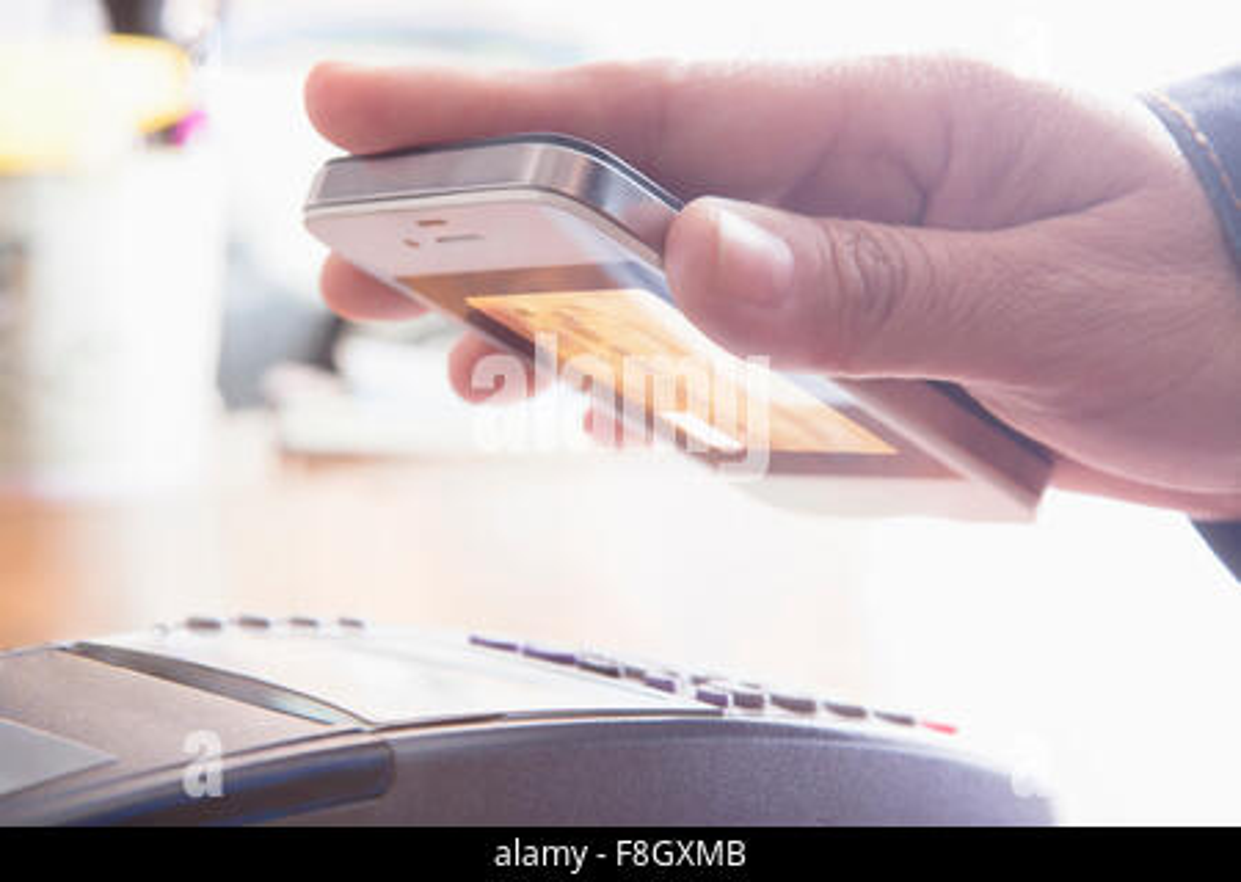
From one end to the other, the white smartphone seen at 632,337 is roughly 10.7 centimeters.
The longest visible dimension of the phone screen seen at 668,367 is 8.5 centimeters.
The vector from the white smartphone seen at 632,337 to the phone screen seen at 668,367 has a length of 1.5 centimeters.
